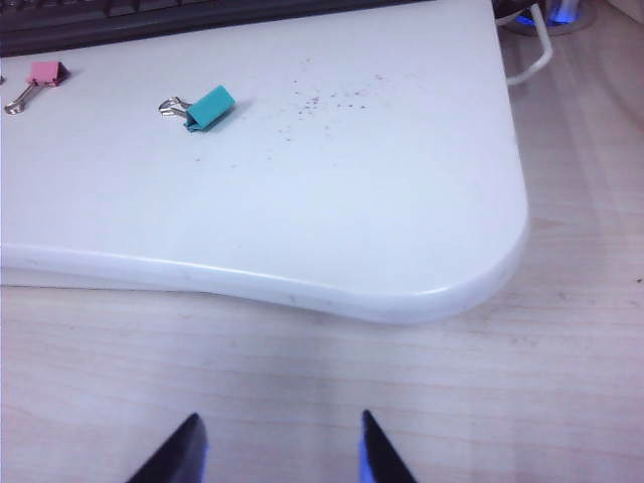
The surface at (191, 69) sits 29.8 centimetres from the camera.
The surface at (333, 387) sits 19.4 centimetres from the camera.
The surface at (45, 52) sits 35.9 centimetres from the camera.
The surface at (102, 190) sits 22.5 centimetres from the camera.
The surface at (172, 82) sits 29.0 centimetres from the camera.
